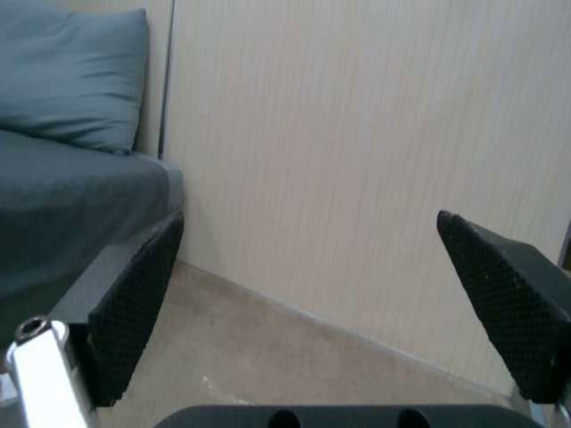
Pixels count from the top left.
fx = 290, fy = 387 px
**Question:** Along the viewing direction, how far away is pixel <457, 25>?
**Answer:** about 30.6 inches

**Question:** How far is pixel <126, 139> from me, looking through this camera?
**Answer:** about 38.8 inches

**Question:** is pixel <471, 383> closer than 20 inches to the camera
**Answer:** no

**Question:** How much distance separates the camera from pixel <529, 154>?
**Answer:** about 30.3 inches

